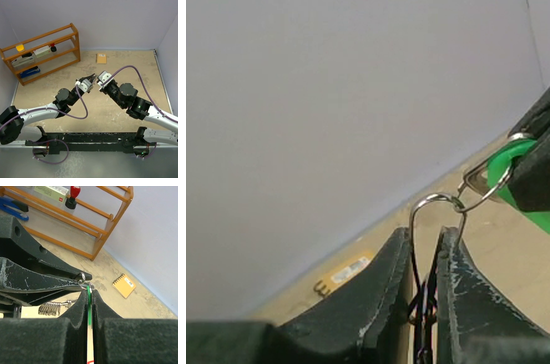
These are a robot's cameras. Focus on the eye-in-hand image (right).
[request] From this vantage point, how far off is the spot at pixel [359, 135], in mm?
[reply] 708 millimetres
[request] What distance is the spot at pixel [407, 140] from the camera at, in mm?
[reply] 751 millimetres
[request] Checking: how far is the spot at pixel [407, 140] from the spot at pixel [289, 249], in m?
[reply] 0.23 metres
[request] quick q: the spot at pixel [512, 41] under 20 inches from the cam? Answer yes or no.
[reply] No
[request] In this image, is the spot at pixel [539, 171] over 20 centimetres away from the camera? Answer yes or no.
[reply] No
